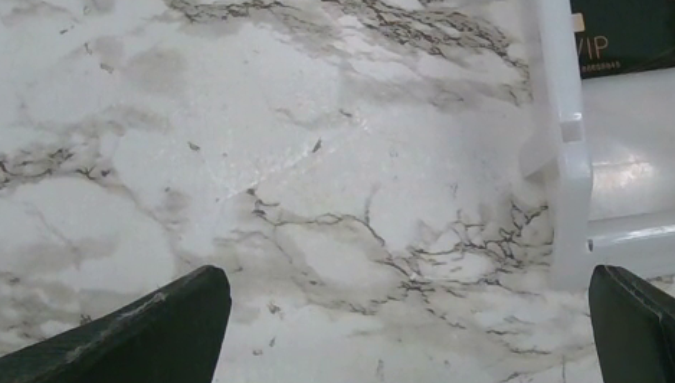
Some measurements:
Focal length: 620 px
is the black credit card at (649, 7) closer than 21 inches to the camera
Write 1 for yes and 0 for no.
1

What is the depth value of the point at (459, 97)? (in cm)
28 centimetres

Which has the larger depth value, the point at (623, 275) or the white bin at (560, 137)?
the white bin at (560, 137)

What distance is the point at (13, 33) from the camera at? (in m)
0.31 metres

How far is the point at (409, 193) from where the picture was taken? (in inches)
11 inches

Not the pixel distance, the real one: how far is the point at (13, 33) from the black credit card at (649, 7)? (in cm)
29 centimetres

